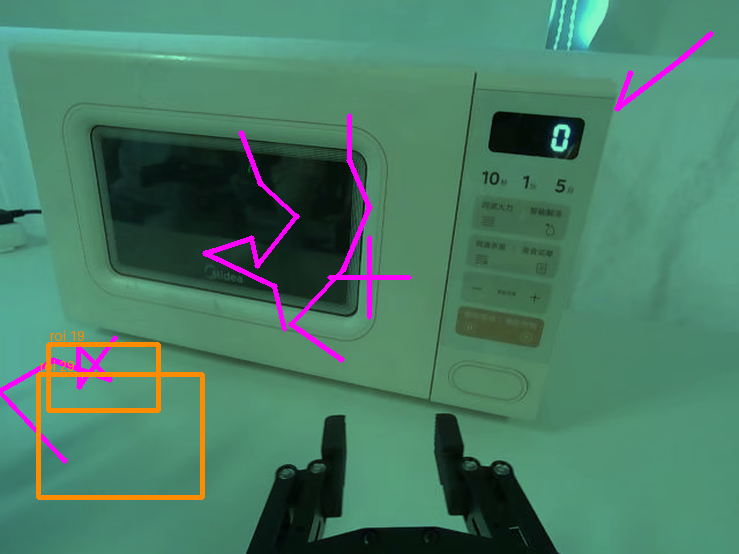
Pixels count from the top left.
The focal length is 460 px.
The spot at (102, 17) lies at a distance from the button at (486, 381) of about 820 mm.
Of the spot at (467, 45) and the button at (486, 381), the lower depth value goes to the button at (486, 381).
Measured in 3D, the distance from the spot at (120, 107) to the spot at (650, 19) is 615 mm.
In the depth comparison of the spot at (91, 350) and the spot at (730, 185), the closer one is the spot at (91, 350).
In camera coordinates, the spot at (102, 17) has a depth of 729 mm.
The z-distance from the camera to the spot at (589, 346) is 484 mm.
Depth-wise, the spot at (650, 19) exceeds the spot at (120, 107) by 236 mm.
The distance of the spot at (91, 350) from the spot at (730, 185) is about 730 mm.
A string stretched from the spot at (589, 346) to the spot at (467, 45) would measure 431 mm.
